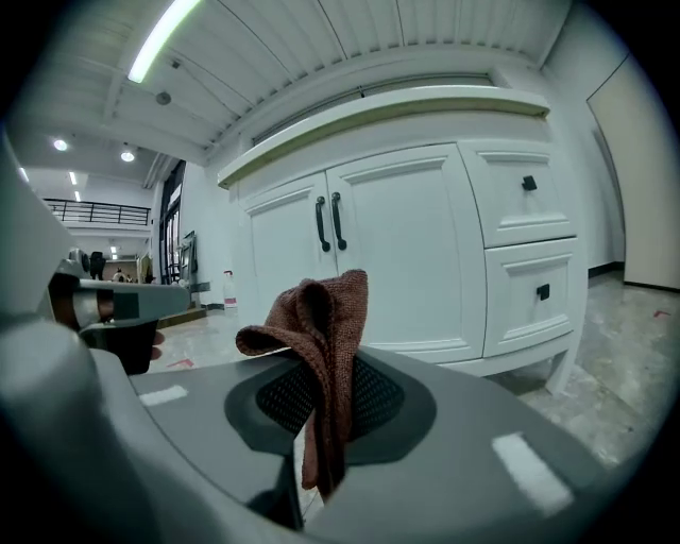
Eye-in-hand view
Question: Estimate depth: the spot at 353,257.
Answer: roughly 32.6 cm

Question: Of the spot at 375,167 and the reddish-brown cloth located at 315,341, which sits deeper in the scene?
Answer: the spot at 375,167

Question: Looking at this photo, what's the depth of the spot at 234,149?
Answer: roughly 191.8 cm

